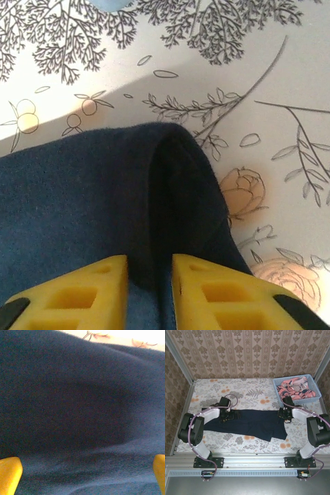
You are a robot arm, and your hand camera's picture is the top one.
Question: What lateral offset separates the navy cloth seen at 62,206 from the gripper's fingertips? Use a full sentence.
Answer: The arm's lateral step to align the jaws with the navy cloth seen at 62,206 is 3.5 cm left.

Question: What depth does the camera see the navy cloth seen at 62,206 at? Use a full sentence.
Answer: The navy cloth seen at 62,206 has a depth from the camera of 10.7 cm.

